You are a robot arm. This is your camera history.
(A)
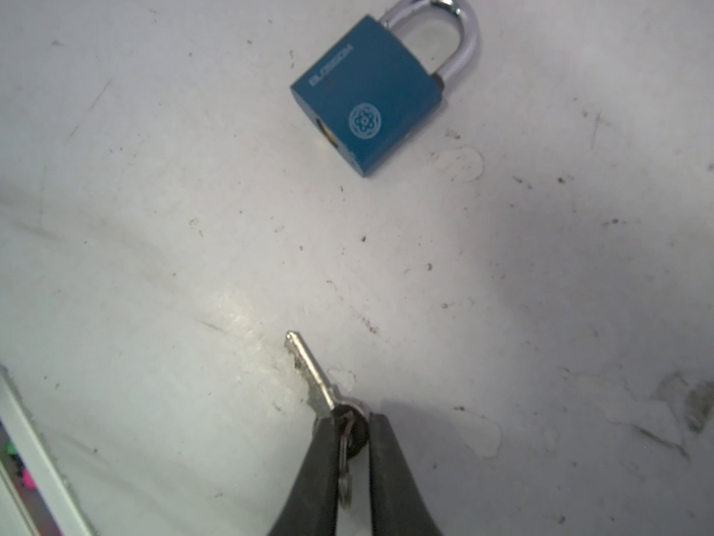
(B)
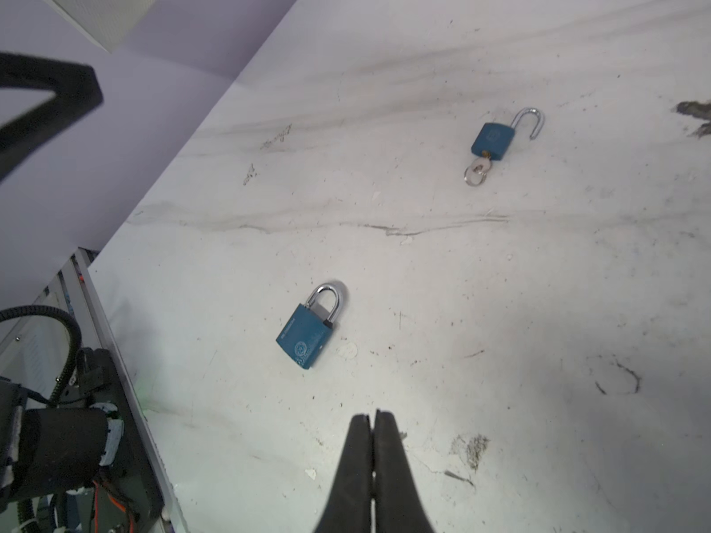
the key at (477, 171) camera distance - 23.2 centimeters
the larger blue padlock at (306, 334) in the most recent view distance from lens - 23.7 centimeters
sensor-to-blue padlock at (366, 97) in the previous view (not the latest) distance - 9.4 centimeters
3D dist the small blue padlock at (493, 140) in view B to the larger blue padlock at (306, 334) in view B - 20.4 centimeters
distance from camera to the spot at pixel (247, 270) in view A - 10.7 centimeters
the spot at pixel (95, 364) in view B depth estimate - 33.6 centimeters
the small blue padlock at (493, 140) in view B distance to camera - 22.7 centimeters
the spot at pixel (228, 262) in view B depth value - 32.6 centimeters
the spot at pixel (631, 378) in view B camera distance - 15.5 centimeters
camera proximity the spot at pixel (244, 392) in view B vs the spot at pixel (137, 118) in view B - the spot at pixel (244, 392) in view B
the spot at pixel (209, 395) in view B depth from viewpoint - 27.6 centimeters
